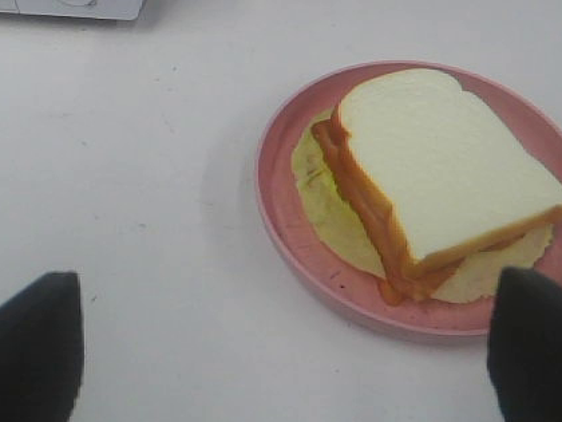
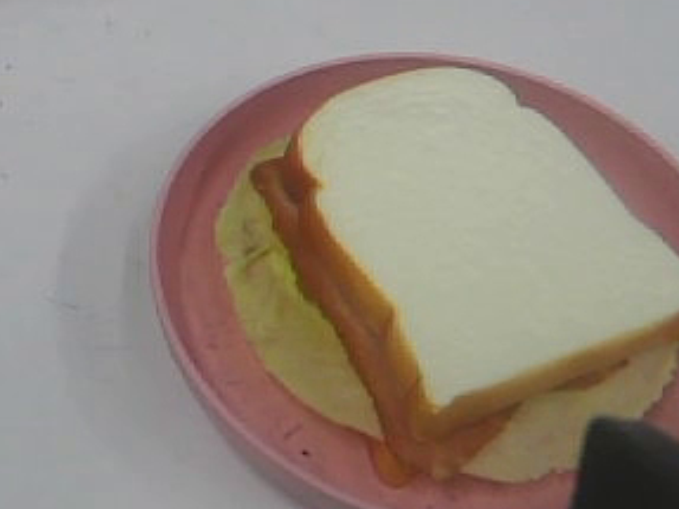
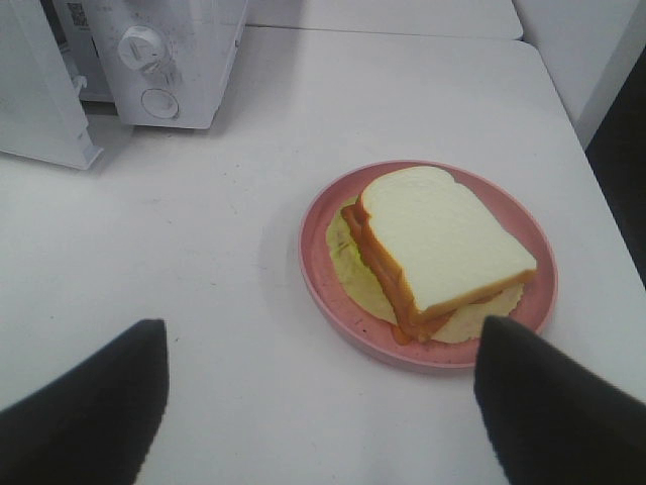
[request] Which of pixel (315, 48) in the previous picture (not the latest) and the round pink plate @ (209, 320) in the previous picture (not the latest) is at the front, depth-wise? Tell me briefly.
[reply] The nearer one is the round pink plate @ (209, 320) in the previous picture (not the latest).
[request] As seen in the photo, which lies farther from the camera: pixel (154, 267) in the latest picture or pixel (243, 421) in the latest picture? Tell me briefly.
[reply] Pixel (154, 267) in the latest picture.
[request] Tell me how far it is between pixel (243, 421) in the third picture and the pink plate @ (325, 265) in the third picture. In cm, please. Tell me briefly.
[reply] 13.5 cm or so.
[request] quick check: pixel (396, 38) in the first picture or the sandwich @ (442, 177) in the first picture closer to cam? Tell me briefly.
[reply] Should be the sandwich @ (442, 177) in the first picture.
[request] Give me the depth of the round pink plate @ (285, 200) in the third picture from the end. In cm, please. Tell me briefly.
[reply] The depth is 41.7 cm.
